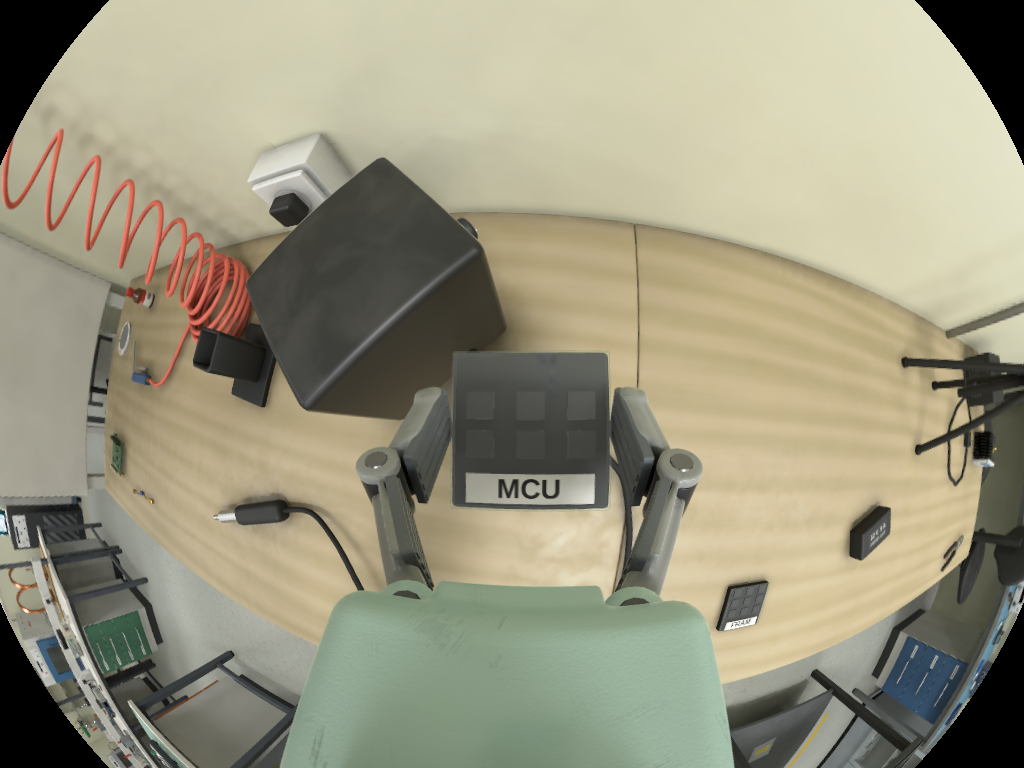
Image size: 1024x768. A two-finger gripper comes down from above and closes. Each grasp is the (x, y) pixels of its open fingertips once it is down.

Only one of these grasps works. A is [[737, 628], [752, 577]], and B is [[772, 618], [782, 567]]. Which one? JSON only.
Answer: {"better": "A", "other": "misses"}

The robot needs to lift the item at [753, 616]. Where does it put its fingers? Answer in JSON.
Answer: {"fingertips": [[717, 634], [737, 578]]}

